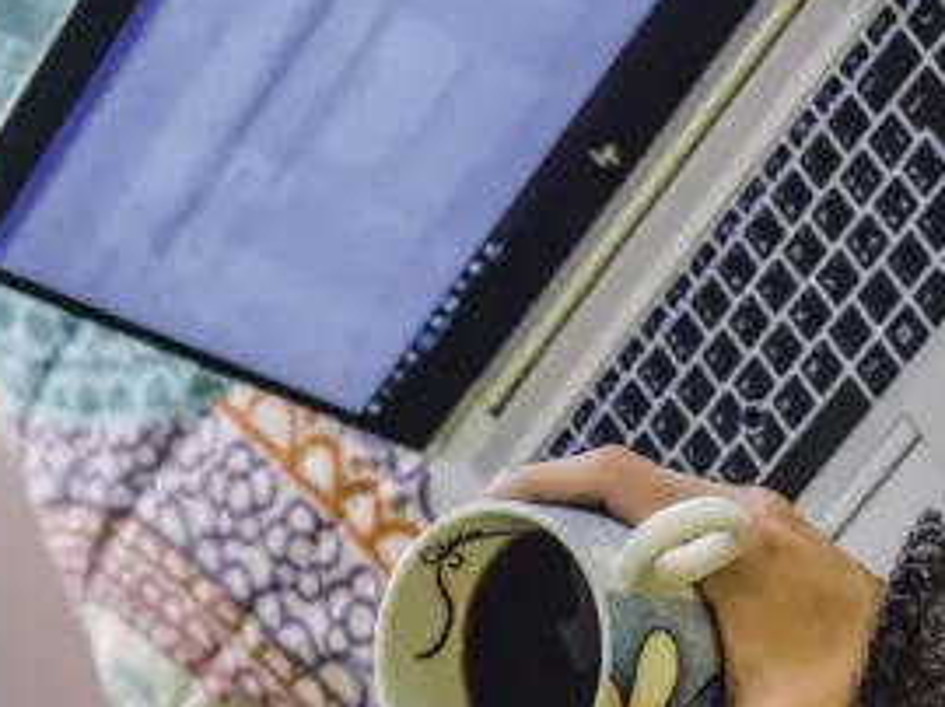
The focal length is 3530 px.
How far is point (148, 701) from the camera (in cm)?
140.8
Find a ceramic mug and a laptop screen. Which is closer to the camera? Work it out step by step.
Ceramic mug: at (631, 645), depth ≈ 103.5 cm
Laptop screen: at (383, 19), depth ≈ 122.7 cm
Compare the depths: 103.5 < 122.7
Answer: ceramic mug
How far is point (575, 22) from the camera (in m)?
1.23
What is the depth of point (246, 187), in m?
1.25
